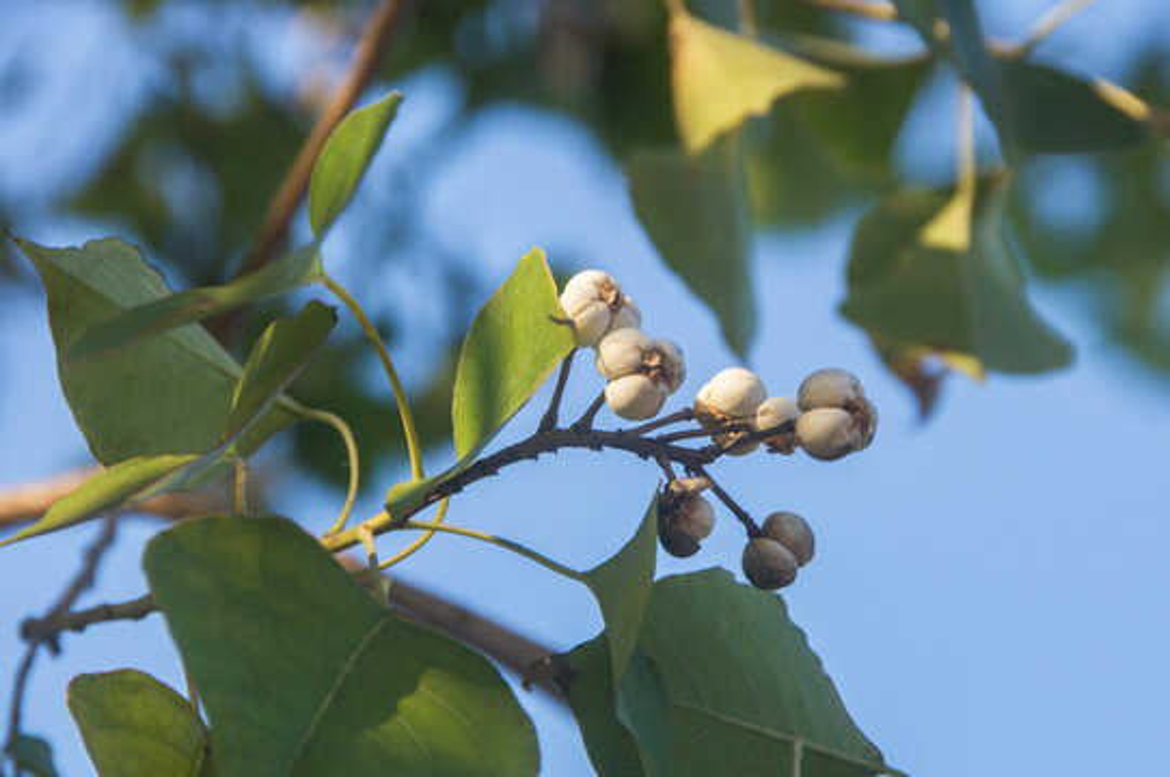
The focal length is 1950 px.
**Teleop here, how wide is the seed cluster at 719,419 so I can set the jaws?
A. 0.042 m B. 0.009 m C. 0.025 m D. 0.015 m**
C

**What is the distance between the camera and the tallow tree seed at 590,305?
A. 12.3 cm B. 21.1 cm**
B

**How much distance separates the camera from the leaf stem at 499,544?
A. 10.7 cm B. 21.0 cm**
B

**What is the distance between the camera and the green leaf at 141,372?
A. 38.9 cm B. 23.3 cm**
B

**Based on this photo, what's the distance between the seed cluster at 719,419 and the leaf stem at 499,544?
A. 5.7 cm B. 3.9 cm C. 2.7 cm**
C

